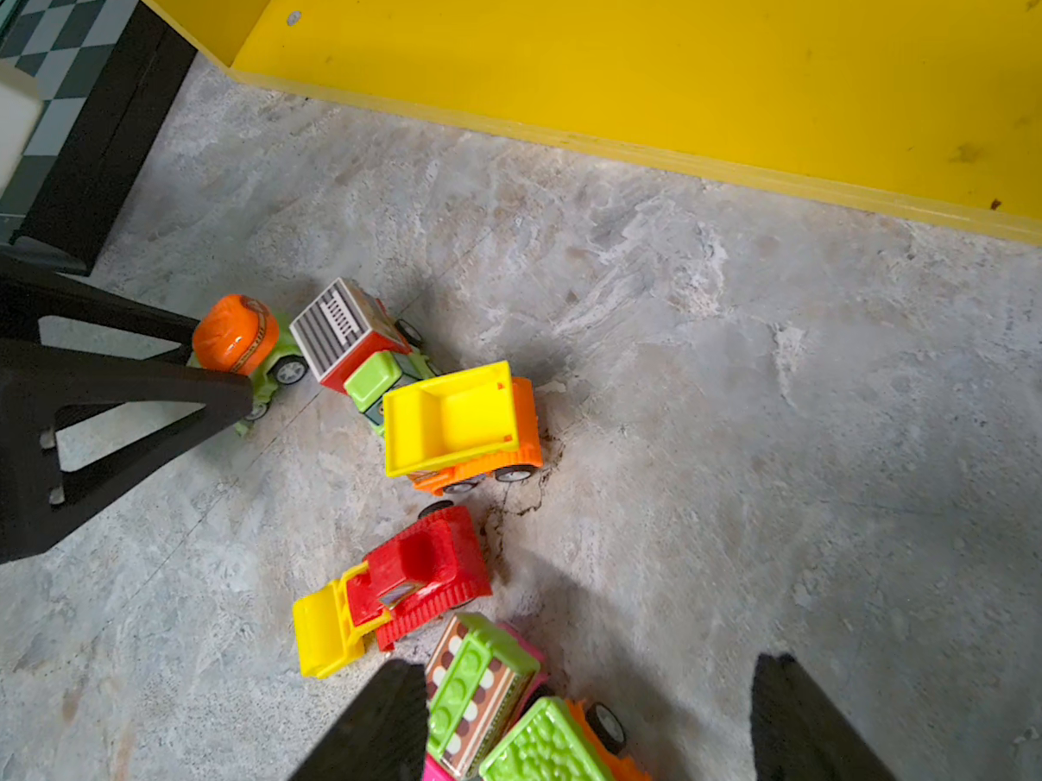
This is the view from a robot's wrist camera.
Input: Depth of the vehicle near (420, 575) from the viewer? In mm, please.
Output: Somewhere near 169 mm.
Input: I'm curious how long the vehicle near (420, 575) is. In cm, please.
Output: close to 6.9 cm
